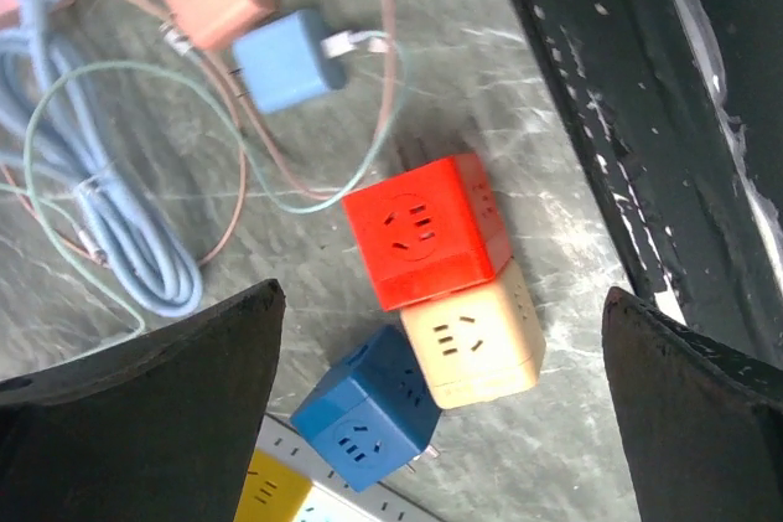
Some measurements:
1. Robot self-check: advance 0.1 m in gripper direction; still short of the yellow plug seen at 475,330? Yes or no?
no
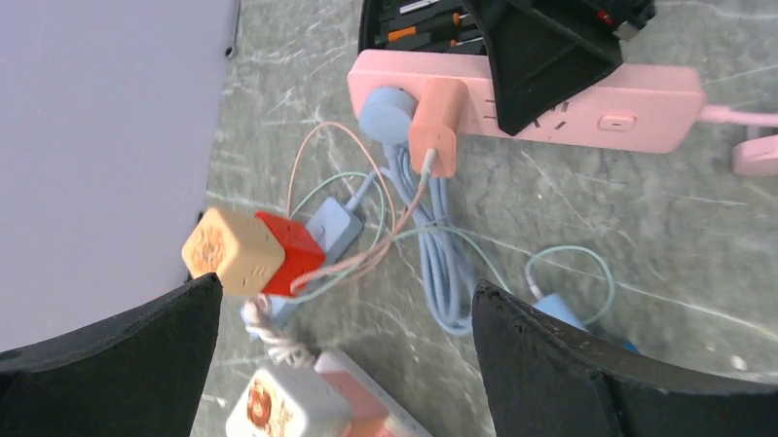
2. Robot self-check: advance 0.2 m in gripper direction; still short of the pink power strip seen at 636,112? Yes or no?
no
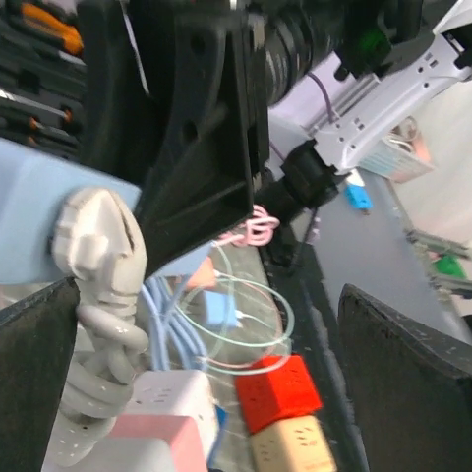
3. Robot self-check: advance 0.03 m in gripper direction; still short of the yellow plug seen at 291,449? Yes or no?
no
